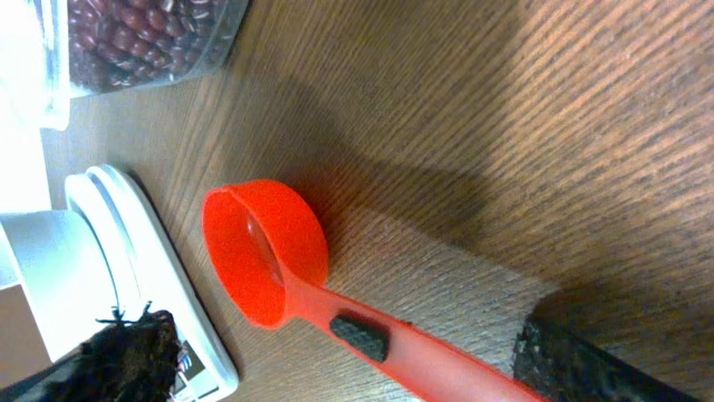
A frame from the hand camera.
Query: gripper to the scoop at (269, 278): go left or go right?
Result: Left
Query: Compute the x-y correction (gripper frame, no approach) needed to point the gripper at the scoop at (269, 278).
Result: Left: 3.7 centimetres; down: 2.6 centimetres
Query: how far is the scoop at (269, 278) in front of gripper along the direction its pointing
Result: 5.8 centimetres
